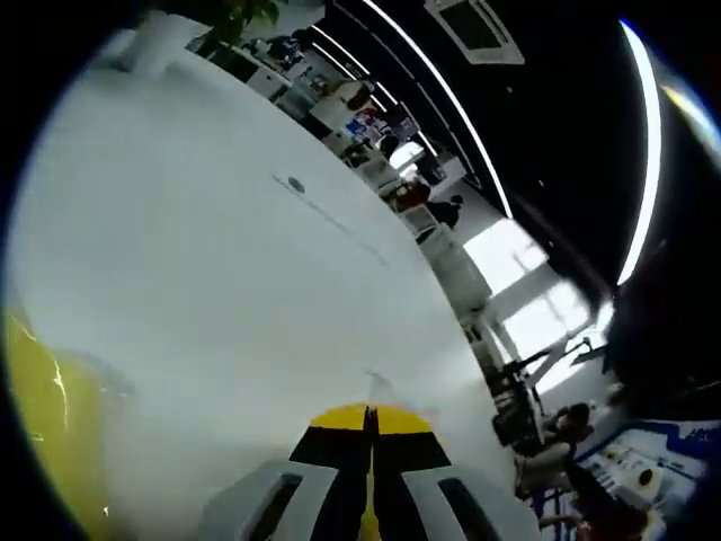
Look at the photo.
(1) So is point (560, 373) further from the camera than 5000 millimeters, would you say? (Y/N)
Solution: N.
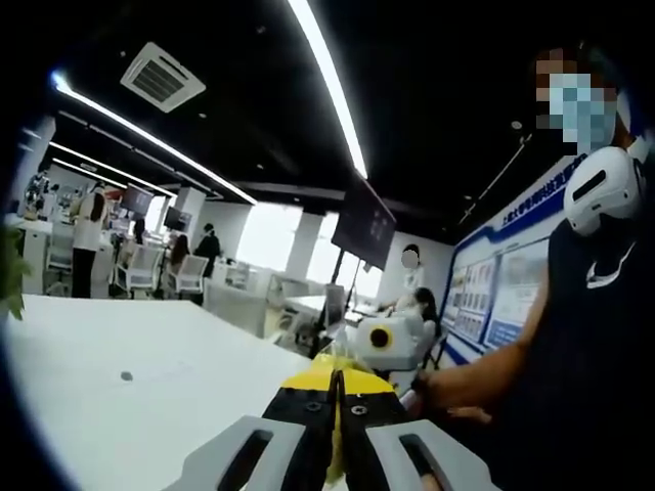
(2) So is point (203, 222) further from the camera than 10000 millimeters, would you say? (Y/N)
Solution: N.
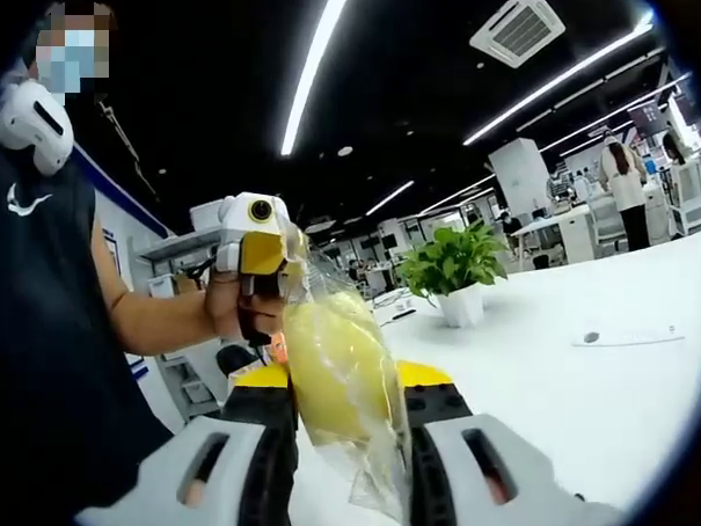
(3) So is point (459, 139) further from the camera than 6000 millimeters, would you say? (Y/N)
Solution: N.
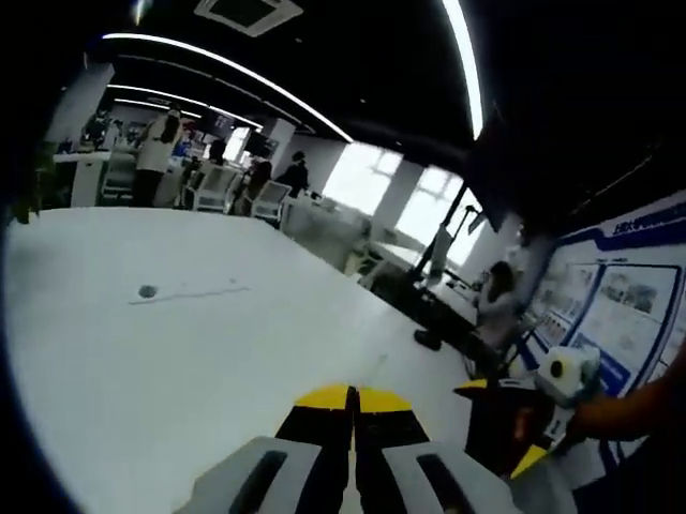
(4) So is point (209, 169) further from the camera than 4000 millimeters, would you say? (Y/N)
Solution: N.
